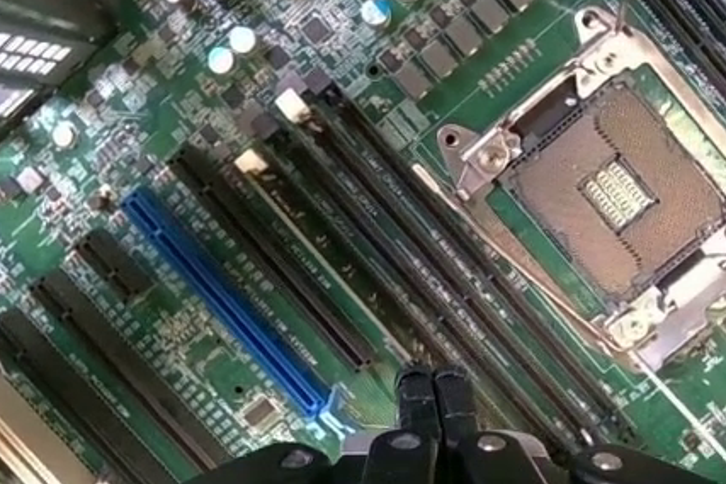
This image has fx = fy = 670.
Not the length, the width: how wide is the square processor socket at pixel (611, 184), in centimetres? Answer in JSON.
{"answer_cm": 6}
